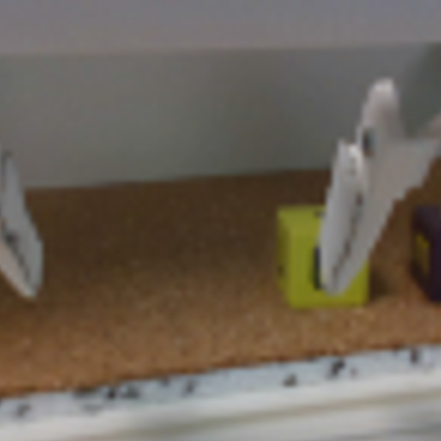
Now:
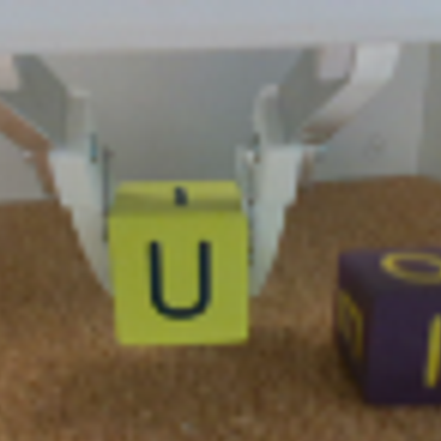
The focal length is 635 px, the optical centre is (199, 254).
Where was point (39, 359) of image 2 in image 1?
[211, 283]
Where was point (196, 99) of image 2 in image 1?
[273, 98]
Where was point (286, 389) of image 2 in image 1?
[383, 296]
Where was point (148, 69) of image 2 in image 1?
[235, 75]
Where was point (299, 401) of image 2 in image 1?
[392, 302]
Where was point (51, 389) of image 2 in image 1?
[228, 299]
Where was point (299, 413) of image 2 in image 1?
[394, 308]
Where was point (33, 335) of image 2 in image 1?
[198, 270]
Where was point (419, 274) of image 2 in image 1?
out of view
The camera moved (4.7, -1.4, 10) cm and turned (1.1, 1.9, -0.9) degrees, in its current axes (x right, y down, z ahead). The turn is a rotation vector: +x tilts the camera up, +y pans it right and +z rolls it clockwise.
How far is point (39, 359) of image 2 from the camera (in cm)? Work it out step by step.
Same point in image 1: (211, 283)
Lens distortion: small
Without the rotation = (211, 283) rotated by (-1.1, -1.9, 0.9) degrees = (189, 295)
Shift in x = 189 - 39 = 150 px
Pixels from centre = 189 - 199 = -10 px
Depth = (focal length · move right - pixels from centre · move ahead) / shift = (635 · 4.7 - (-10) · 10) / 150 = (2984.5 - (-100)) / 150 = 3084.5 / 150 = 20.6 cm
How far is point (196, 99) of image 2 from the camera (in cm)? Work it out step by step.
Same point in image 1: (273, 98)
Lens distortion: small
Without the rotation = (273, 98) rotated by (-1.1, -1.9, 0.9) degrees = (254, 112)
Shift in x = 254 - 196 = 58 px
Pixels from centre = 254 - 199 = 55 px
Depth = (focal length · move right - pixels from centre · move ahead) / shift = (635 · 4.7 - 55 · 10) / 58 = (2984.5 - 550) / 58 = 2434.5 / 58 = 42.0 cm
